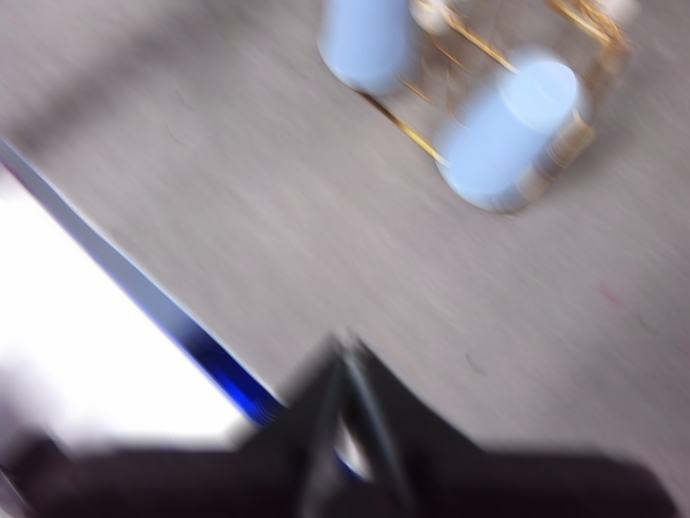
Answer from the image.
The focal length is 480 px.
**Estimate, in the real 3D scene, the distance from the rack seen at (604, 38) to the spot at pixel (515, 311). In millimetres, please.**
221 mm

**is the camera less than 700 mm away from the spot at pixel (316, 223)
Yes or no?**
yes

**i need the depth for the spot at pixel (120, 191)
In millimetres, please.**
483 mm

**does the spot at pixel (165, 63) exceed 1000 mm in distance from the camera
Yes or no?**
no

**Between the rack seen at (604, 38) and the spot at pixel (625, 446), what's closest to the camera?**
the rack seen at (604, 38)

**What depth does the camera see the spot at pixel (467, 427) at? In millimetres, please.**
402 mm

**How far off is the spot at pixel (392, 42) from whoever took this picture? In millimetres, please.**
426 mm

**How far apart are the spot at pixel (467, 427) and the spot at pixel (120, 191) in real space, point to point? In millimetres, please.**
393 mm

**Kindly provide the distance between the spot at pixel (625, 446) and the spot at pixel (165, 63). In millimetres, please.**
570 mm

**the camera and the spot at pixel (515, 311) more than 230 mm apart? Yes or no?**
yes

